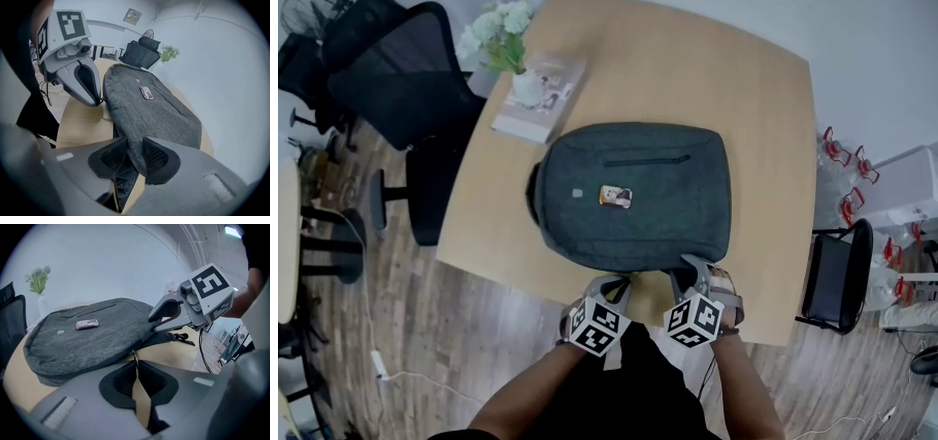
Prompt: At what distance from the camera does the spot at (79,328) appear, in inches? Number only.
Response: 6.0

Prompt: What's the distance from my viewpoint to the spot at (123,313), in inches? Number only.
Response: 9.6

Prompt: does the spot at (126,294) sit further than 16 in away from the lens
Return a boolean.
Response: true

